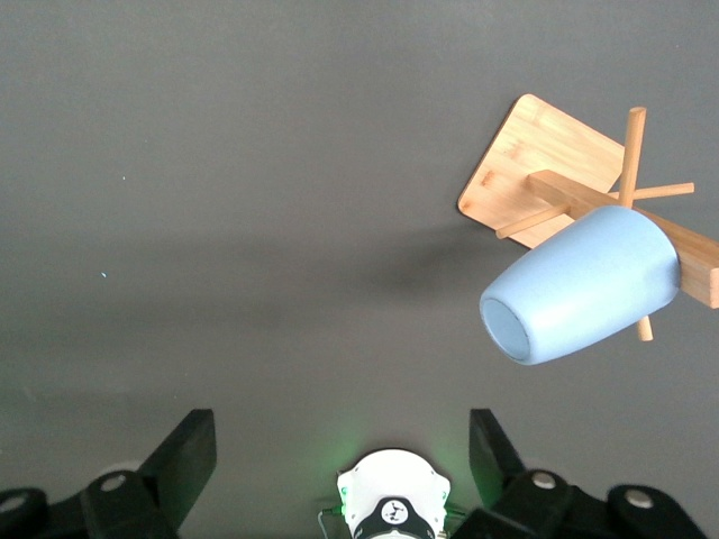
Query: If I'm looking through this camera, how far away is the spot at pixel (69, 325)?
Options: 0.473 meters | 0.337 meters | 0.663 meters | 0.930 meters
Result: 0.663 meters
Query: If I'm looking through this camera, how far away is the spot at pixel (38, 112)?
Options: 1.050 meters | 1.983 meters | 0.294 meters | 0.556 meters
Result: 0.556 meters
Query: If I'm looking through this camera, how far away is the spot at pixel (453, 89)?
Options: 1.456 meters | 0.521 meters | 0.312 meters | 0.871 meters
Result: 0.521 meters
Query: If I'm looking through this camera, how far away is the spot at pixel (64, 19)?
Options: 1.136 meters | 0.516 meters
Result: 0.516 meters
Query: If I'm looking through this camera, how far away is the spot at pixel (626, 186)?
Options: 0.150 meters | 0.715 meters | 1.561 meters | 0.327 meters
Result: 0.327 meters
